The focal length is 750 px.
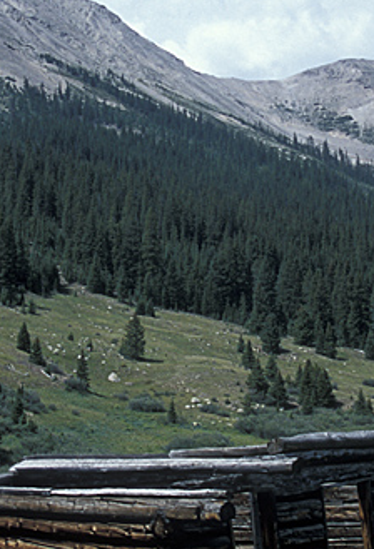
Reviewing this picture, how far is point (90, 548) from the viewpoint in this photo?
9.55 m

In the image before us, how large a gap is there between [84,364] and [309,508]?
52.7 metres

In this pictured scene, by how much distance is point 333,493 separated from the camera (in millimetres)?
13783

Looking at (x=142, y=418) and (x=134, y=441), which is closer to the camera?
(x=134, y=441)

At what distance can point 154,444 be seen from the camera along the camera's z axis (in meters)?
43.1

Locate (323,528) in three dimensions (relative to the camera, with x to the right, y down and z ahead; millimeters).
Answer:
(2106, 3948, 11734)

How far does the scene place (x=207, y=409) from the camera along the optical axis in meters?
57.5

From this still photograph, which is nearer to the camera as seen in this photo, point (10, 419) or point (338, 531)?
point (338, 531)

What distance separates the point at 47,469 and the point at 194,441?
103 ft

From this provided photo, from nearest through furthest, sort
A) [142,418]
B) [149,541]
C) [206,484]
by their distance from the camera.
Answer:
[149,541] → [206,484] → [142,418]

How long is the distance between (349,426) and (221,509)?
44695mm

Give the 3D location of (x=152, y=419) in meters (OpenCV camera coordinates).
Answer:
(-2.37, 10.13, 52.17)

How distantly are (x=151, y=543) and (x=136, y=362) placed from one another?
211 feet

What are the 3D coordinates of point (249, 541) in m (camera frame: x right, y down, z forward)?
(1.10, 4.70, 13.28)

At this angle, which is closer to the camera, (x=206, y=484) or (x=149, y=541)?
(x=149, y=541)

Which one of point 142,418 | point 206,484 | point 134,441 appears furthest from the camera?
point 142,418

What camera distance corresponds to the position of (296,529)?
11.3 meters

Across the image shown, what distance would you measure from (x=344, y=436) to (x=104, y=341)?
2652 inches

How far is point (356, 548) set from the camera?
1353 centimetres

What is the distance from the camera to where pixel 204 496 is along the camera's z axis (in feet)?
29.7

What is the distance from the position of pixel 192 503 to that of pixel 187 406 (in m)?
50.6

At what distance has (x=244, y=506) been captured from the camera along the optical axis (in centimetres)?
1308

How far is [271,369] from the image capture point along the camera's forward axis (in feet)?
224
